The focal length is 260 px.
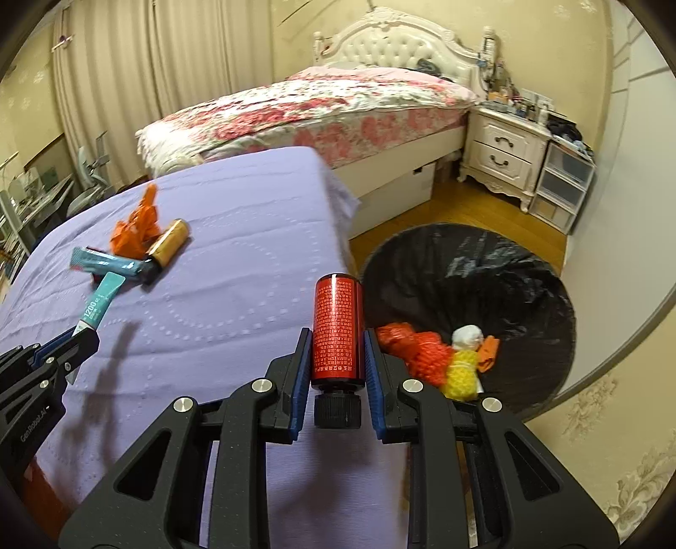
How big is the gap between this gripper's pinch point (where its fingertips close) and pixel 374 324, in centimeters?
17.0

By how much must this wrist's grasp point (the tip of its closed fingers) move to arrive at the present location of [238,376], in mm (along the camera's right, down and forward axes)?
(-59, 23, 5)

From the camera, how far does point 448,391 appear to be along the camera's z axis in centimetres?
25.7

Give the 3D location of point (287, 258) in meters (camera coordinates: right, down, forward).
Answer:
(-0.039, -0.011, 0.198)

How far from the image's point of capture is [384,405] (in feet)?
0.23

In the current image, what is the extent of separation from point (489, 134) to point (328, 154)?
3.786 ft

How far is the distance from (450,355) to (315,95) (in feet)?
3.35

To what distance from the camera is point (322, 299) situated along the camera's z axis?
119 millimetres

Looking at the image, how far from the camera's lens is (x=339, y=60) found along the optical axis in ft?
6.47

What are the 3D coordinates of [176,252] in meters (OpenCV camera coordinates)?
(-0.159, -0.020, 0.219)

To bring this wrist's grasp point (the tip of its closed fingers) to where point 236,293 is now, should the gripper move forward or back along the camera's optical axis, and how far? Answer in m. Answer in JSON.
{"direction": "forward", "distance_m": 0.048}

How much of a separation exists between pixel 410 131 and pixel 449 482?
3.929 feet

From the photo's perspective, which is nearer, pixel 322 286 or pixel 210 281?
pixel 322 286

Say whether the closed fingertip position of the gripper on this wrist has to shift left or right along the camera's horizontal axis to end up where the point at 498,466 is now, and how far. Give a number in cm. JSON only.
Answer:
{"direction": "right", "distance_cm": 3.7}

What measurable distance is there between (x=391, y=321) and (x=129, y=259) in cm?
30.7

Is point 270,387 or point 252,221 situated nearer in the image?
point 270,387

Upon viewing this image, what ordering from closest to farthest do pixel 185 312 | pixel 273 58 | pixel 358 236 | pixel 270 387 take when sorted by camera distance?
pixel 270 387
pixel 185 312
pixel 358 236
pixel 273 58

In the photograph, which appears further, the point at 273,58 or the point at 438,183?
the point at 273,58

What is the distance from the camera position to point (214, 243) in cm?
22.1

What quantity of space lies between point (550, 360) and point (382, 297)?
22.4cm

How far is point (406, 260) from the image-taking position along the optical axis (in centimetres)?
33.8

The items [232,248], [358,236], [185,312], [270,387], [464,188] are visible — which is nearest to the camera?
[270,387]

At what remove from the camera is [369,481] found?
94 millimetres

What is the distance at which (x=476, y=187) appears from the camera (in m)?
1.55

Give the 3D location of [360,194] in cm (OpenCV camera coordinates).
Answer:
(8.6, -31.3, 101.3)

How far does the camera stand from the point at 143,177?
2.09m

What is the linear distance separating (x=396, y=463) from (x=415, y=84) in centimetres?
161.3
